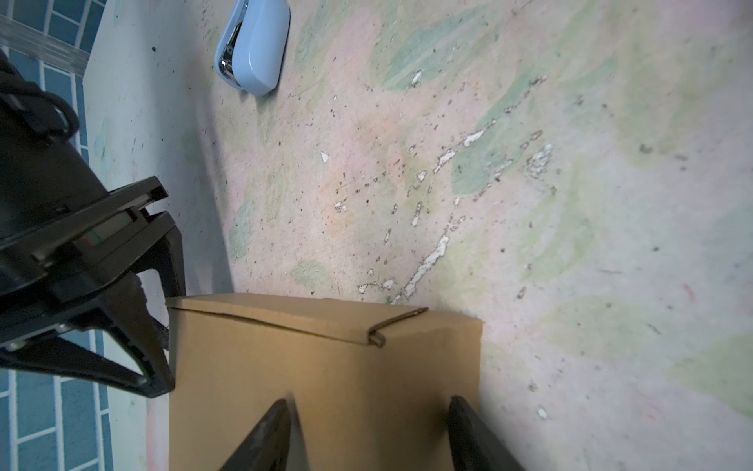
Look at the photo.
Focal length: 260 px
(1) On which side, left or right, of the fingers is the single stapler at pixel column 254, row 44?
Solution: left
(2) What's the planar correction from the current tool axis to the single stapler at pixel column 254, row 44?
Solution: left: 6.6 centimeters; up: 12.4 centimeters
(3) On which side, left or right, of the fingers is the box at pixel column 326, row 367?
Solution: left
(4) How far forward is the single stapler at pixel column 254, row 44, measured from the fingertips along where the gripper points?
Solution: approx. 13.8 centimeters
